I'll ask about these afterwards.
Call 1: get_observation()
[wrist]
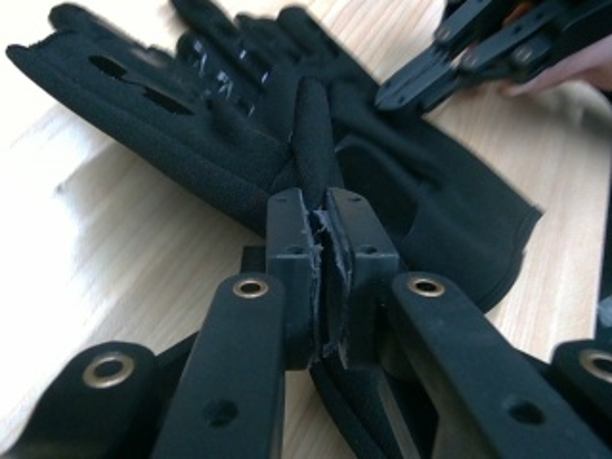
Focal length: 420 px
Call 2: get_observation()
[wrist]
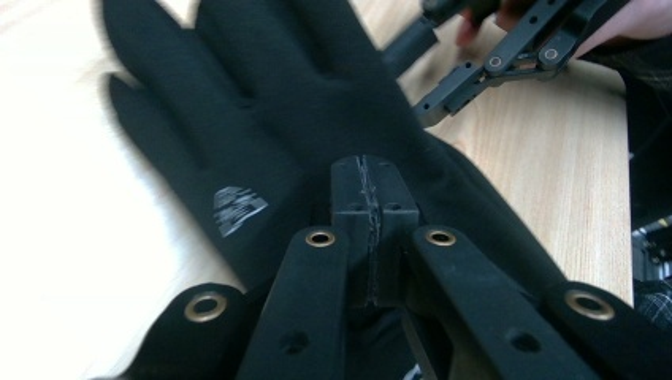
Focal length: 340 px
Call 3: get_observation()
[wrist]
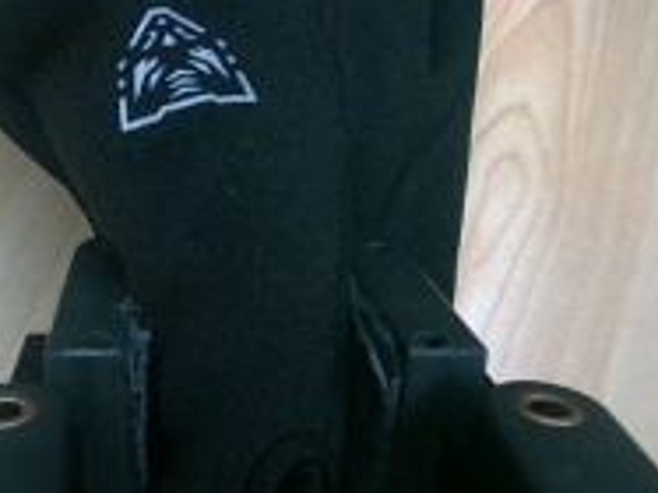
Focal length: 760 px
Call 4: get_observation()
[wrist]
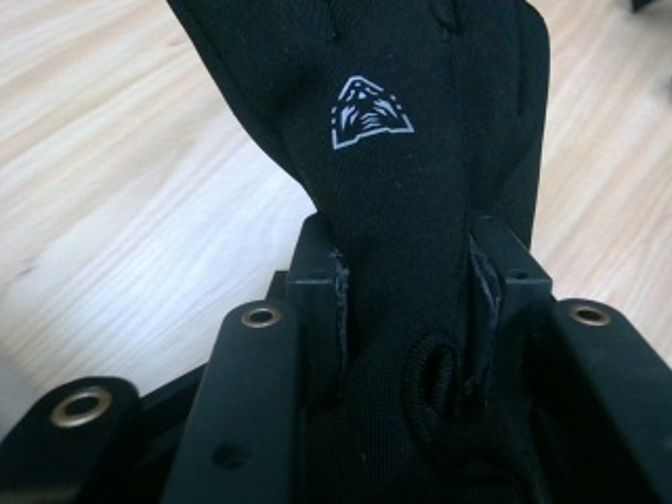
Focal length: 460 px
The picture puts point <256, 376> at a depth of 0.063 m.
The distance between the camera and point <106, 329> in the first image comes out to 0.135 m.
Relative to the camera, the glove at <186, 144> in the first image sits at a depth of 0.143 m.
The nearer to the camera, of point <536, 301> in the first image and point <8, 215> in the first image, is point <8, 215> in the first image.
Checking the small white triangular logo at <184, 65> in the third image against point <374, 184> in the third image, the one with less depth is the small white triangular logo at <184, 65> in the third image.
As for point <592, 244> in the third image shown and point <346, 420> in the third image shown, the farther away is point <592, 244> in the third image shown.
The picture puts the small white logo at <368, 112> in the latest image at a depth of 0.096 m.
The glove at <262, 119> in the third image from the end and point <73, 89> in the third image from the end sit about 0.086 m from each other.
